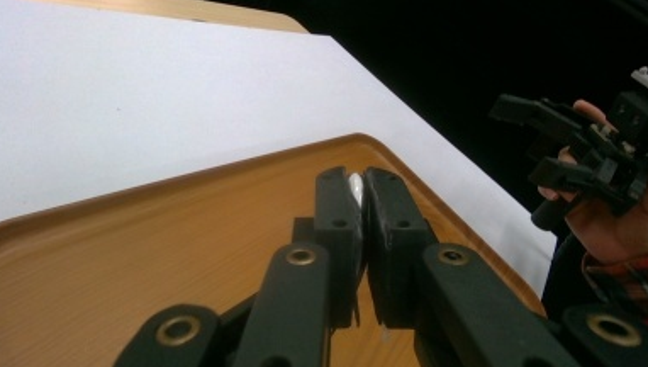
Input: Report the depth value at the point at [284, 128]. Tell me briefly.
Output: It's 36.9 centimetres away.
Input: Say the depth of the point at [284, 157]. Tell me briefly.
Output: Looks like 32.2 centimetres.
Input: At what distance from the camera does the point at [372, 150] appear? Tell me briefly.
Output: That's 42.2 centimetres.
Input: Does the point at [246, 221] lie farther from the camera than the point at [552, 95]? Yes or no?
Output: no
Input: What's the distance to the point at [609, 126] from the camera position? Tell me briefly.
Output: The depth is 34.0 centimetres.
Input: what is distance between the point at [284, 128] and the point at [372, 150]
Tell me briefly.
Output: Straight line: 11.1 centimetres.
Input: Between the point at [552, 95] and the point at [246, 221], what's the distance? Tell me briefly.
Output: Straight line: 105.1 centimetres.
